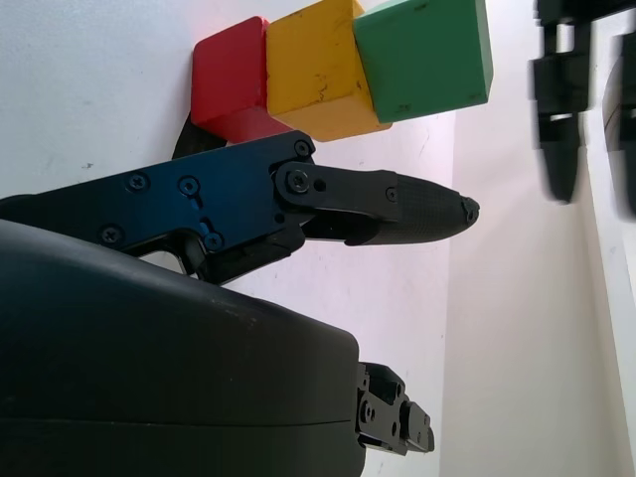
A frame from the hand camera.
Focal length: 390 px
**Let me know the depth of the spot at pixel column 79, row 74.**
16.0 centimetres.

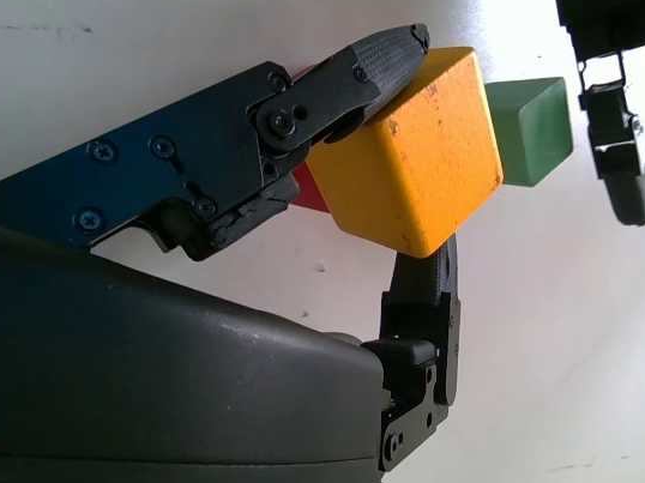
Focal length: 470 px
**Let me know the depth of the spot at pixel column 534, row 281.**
34.1 centimetres.

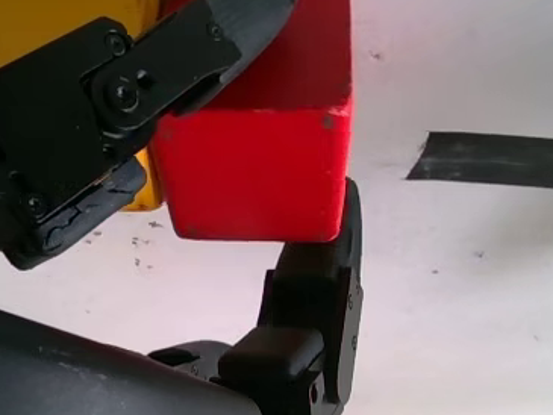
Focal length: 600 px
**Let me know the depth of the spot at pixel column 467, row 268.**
30.2 centimetres.

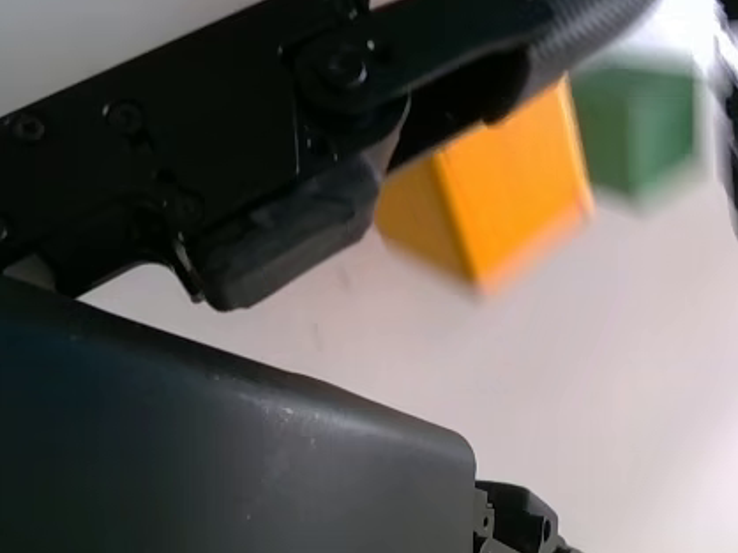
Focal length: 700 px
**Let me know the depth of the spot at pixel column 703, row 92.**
27.3 centimetres.

